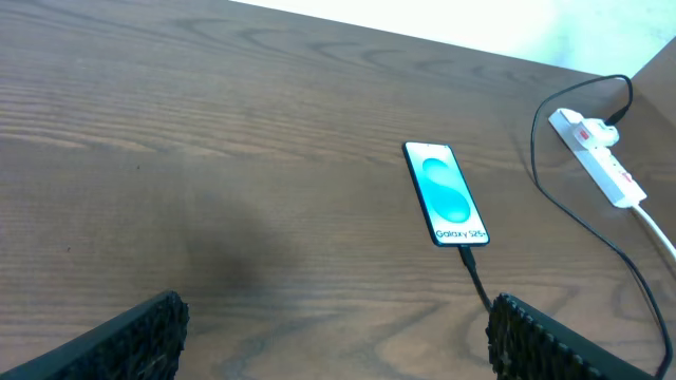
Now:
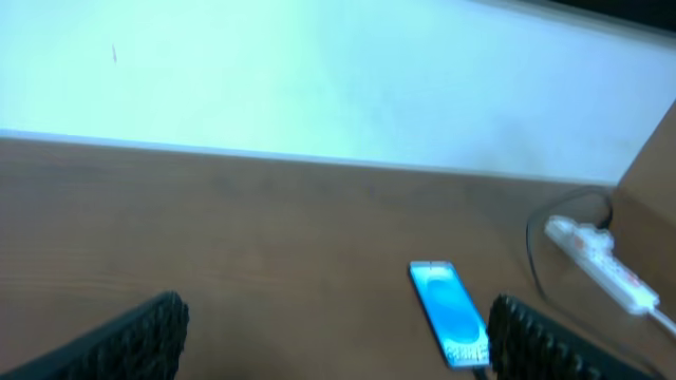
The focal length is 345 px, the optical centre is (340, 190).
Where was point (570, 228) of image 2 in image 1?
[577, 121]
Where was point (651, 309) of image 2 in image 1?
[635, 204]
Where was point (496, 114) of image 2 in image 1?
out of view
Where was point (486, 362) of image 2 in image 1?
[473, 241]
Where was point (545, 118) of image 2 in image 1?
out of view
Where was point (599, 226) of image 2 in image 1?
[607, 122]
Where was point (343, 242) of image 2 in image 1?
[335, 110]
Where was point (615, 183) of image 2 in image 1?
[629, 77]
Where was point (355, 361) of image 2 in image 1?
[341, 231]
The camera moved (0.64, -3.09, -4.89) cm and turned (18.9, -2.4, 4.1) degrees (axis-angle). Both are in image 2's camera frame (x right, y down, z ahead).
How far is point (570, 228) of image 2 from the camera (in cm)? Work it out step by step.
Match in image 1: (577, 121)
Lens distortion: small
Without the rotation = (577, 121) rotated by (-18.9, 2.4, -4.1) degrees = (593, 218)
Disparity in x = 593 - 570 = 23 px
Pixels from centre = 593 - 340 = 253 px
Depth = (focal length * move right - pixels from centre * move ahead) / disparity = (345 * 0.64 - 253 * (-4.89)) / 23 = (220.8 - (-1237.17)) / 23 = 1457.97 / 23 = 63.4 cm
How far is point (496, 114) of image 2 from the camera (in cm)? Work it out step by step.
Match in image 1: out of view, so can't triangulate
Estimated depth: about 77.7 cm
